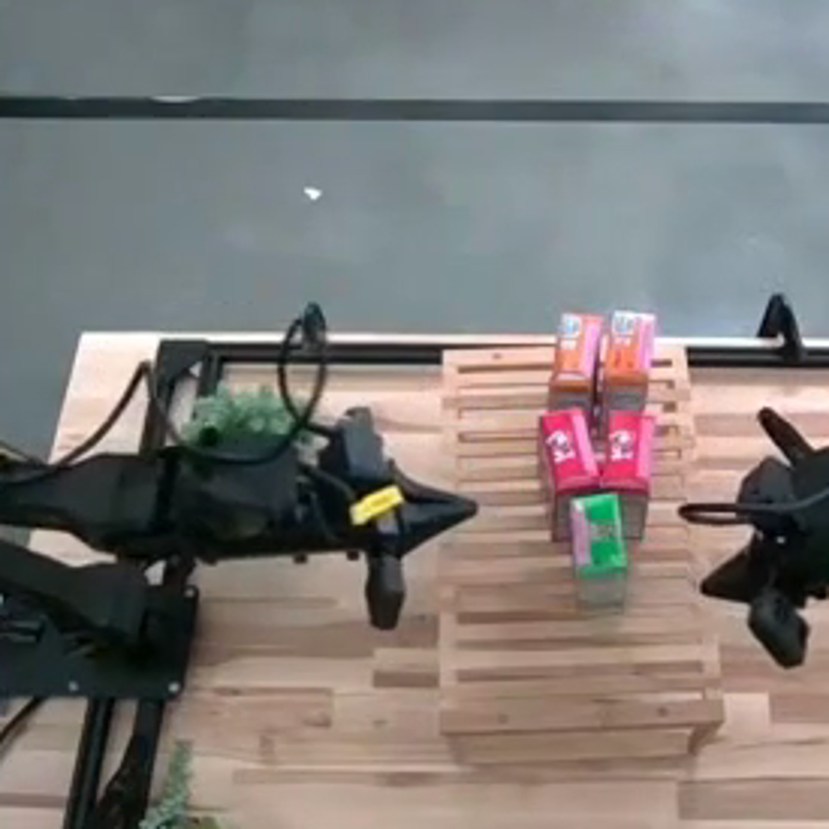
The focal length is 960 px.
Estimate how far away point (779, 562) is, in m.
0.734
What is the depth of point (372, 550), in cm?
73.3
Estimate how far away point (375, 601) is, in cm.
69.1
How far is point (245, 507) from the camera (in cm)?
63.2
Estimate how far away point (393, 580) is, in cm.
69.4
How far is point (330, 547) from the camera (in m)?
0.730
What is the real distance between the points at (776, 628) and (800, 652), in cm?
3.0
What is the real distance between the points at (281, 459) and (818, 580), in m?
0.400
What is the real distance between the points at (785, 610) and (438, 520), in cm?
27.4
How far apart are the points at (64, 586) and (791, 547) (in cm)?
64.4
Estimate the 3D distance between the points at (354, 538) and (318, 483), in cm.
4.9
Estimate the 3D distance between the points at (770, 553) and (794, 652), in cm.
10.5
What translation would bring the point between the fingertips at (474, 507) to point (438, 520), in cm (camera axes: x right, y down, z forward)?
-2.7, 1.0, -2.6
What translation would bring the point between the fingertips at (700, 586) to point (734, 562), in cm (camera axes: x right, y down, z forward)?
2.3, -2.2, -2.5
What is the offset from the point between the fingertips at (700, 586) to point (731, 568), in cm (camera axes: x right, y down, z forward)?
1.9, -1.7, -3.1
